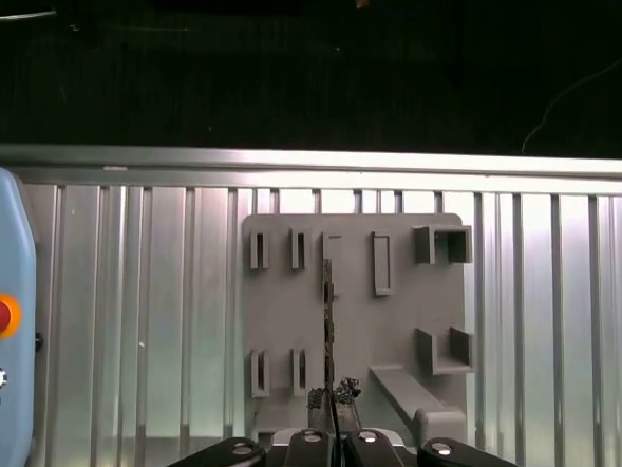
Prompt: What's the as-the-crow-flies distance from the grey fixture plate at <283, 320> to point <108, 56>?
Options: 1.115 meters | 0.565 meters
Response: 1.115 meters

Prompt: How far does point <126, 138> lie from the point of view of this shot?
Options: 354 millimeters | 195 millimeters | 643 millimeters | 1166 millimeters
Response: 1166 millimeters

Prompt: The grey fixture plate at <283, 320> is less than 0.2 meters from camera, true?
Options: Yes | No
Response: No

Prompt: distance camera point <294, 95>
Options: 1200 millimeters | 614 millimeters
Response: 1200 millimeters

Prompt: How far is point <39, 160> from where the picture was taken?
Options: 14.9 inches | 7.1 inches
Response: 14.9 inches

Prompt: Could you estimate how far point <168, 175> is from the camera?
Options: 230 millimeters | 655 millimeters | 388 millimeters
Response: 388 millimeters

